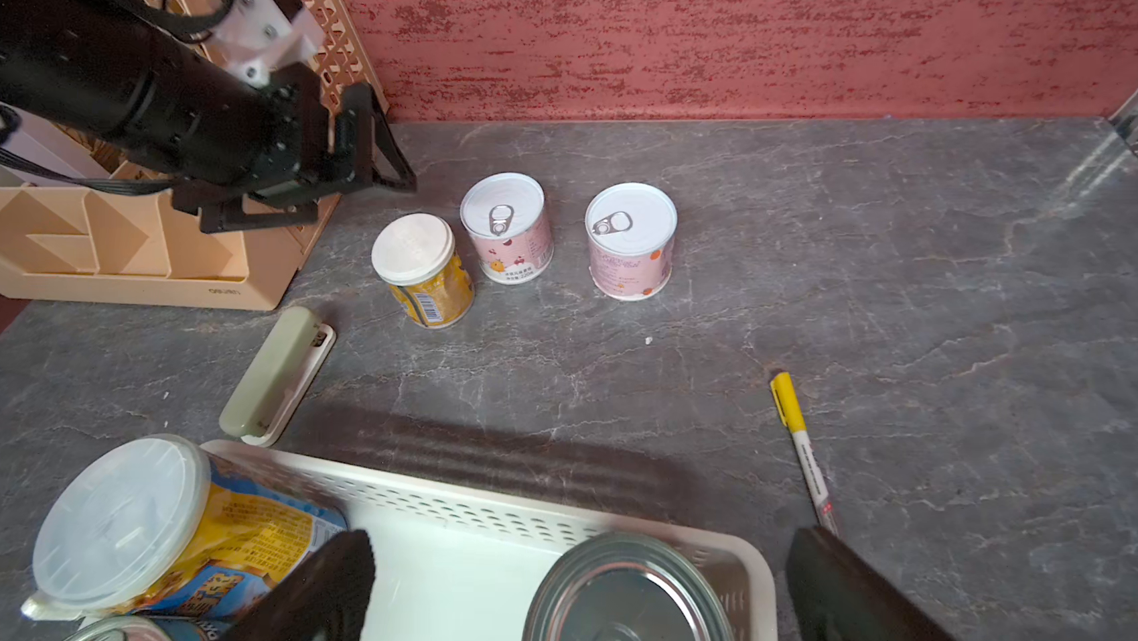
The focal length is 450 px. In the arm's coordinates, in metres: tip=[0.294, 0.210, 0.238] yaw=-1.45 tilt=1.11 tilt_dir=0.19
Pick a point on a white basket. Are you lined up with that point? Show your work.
White basket: pixel (467, 546)
Where the gripper would land if lowered straight down: (612, 609)
Offset right in the picture ≈ -0.104 m
Offset up in the picture ≈ 0.042 m
Picture right, in the arm's axes = (cos(yaw), sin(yaw)) = (cos(-1.45), sin(-1.45)) = (0.121, -0.993)
Picture up, in the arm's axes = (-sin(yaw), cos(yaw)) = (0.993, 0.121)
Move = offset right × picture right + offset up × picture up = -0.104 × (0.121, -0.993) + 0.042 × (0.993, 0.121) = (0.029, 0.108) m
Target = tip + move = (0.294, 0.210) + (0.029, 0.108) = (0.323, 0.318) m
Length of the move = √(0.029² + 0.108²) = 0.112 m
Lined up (within 0.02 m)? 0.112 ≥ 0.02, so no
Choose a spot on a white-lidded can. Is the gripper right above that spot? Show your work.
White-lidded can: pixel (502, 208)
Where the gripper would land if lowered straight down: (612, 609)
Offset right in the picture ≈ -0.087 m
Offset up in the picture ≈ 0.282 m
Picture right, in the arm's axes = (cos(yaw), sin(yaw)) = (cos(-1.45), sin(-1.45)) = (0.121, -0.993)
Picture up, in the arm's axes = (-sin(yaw), cos(yaw)) = (0.993, 0.121)
Move = offset right × picture right + offset up × picture up = -0.087 × (0.121, -0.993) + 0.282 × (0.993, 0.121) = (0.269, 0.121) m
Target = tip + move = (0.294, 0.210) + (0.269, 0.121) = (0.563, 0.331) m
Length of the move = √(0.269² + 0.121²) = 0.295 m
Lined up (within 0.02 m)? 0.295 ≥ 0.02, so no
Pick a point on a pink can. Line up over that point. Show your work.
Pink can: pixel (631, 219)
Where the gripper would land if lowered straight down: (612, 609)
Offset right in the picture ≈ 0.024 m
Offset up in the picture ≈ 0.259 m
Picture right, in the arm's axes = (cos(yaw), sin(yaw)) = (cos(-1.45), sin(-1.45)) = (0.121, -0.993)
Picture up, in the arm's axes = (-sin(yaw), cos(yaw)) = (0.993, 0.121)
Move = offset right × picture right + offset up × picture up = 0.024 × (0.121, -0.993) + 0.259 × (0.993, 0.121) = (0.260, 0.008) m
Target = tip + move = (0.294, 0.210) + (0.260, 0.008) = (0.554, 0.218) m
Length of the move = √(0.260² + 0.008²) = 0.260 m
Lined up before moving (within 0.02 m)? 0.260 ≥ 0.02, so no
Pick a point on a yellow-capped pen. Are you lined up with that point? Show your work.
Yellow-capped pen: pixel (784, 389)
Where the gripper would land if lowered straight down: (612, 609)
Offset right in the picture ≈ 0.126 m
Offset up in the picture ≈ 0.136 m
Picture right, in the arm's axes = (cos(yaw), sin(yaw)) = (cos(-1.45), sin(-1.45)) = (0.121, -0.993)
Picture up, in the arm's axes = (-sin(yaw), cos(yaw)) = (0.993, 0.121)
Move = offset right × picture right + offset up × picture up = 0.126 × (0.121, -0.993) + 0.136 × (0.993, 0.121) = (0.150, -0.109) m
Target = tip + move = (0.294, 0.210) + (0.150, -0.109) = (0.444, 0.101) m
Length of the move = √(0.150² + (-0.109)²) = 0.185 m
Lined up (within 0.02 m)? 0.185 ≥ 0.02, so no
